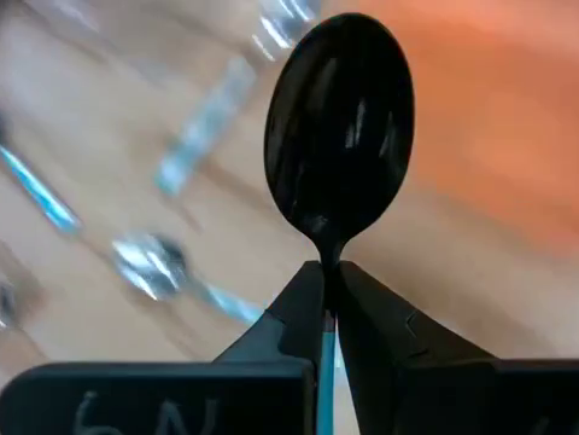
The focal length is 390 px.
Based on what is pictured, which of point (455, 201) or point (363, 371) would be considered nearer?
point (363, 371)

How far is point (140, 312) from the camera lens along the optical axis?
1.029 feet

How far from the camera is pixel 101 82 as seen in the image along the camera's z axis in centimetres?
37.1

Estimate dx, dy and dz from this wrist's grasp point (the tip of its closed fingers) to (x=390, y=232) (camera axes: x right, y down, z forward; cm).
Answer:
(5.2, -0.8, 14.3)

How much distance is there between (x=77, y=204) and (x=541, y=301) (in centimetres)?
36.6

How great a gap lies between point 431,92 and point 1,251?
0.411 m

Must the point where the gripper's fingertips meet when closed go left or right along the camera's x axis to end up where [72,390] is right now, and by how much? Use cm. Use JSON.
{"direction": "left", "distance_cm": 3.3}

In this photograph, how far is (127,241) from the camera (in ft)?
1.081

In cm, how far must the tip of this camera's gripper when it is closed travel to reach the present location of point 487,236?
16.1

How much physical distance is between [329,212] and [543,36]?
225mm

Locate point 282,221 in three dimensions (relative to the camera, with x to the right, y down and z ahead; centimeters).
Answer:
(-0.5, 0.3, 28.1)

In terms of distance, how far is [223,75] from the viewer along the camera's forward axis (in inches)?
12.61

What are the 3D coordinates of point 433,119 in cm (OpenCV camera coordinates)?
(9.4, -6.4, 25.3)

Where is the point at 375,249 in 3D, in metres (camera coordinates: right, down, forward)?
(0.056, 0.021, 0.254)

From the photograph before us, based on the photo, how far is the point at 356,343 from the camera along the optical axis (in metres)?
0.086

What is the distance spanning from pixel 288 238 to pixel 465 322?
124mm

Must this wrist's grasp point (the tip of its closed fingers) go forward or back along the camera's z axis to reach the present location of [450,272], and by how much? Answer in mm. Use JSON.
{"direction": "forward", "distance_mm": 126}

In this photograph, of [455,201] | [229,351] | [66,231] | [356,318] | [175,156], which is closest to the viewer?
[229,351]

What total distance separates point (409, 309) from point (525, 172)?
0.196 meters

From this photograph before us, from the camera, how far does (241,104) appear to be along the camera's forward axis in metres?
0.309

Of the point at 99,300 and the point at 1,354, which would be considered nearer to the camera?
the point at 99,300

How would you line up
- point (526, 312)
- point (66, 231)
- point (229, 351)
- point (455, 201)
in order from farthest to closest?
1. point (66, 231)
2. point (455, 201)
3. point (526, 312)
4. point (229, 351)

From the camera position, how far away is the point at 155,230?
32.1cm

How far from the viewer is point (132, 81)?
35.7 cm

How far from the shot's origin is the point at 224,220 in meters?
0.298

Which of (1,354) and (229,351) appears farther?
(1,354)

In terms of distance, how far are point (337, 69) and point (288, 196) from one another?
33 millimetres
